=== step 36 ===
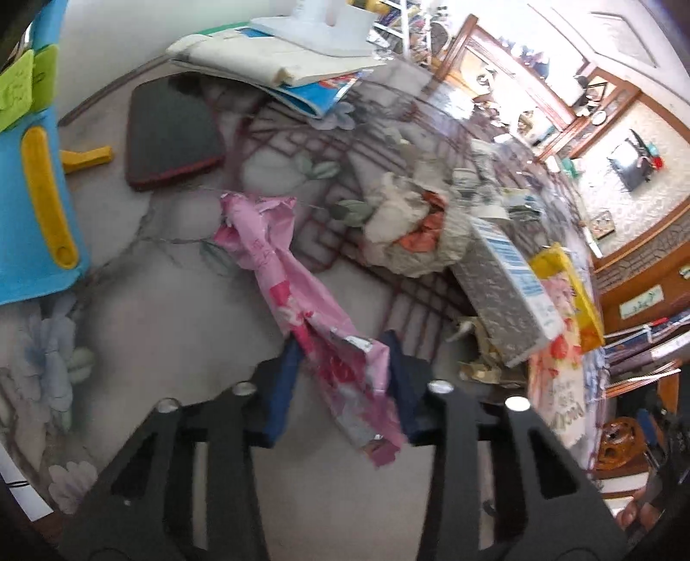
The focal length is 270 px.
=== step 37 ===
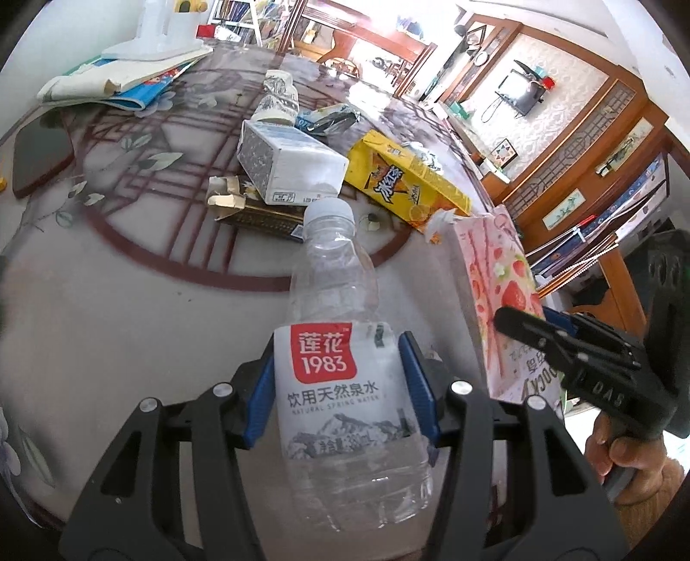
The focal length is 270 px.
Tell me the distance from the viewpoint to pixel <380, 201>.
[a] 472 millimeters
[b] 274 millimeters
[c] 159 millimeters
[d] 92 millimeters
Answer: b
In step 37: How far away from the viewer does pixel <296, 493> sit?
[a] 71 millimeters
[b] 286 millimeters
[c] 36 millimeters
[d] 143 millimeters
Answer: a
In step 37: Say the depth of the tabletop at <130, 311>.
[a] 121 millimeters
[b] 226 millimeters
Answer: a
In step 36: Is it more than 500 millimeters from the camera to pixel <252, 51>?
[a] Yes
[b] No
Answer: b
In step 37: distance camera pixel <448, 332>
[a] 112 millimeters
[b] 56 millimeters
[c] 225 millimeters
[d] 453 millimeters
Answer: c
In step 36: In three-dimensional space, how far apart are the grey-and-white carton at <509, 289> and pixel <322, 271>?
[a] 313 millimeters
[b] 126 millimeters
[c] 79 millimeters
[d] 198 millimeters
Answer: b
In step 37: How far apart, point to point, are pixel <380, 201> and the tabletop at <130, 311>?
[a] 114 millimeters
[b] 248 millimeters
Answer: b
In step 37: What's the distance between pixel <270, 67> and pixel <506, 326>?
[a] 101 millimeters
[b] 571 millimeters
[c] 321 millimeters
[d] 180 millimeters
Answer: b
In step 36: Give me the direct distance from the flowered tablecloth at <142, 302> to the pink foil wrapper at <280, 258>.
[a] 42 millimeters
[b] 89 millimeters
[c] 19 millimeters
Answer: b
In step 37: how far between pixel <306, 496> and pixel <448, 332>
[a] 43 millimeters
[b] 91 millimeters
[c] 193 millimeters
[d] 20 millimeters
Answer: c
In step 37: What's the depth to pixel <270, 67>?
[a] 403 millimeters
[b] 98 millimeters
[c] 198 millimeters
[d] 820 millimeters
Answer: a
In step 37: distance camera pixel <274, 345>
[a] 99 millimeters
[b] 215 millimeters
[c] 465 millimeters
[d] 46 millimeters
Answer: a
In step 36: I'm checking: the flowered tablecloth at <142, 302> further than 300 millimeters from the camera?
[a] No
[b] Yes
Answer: a
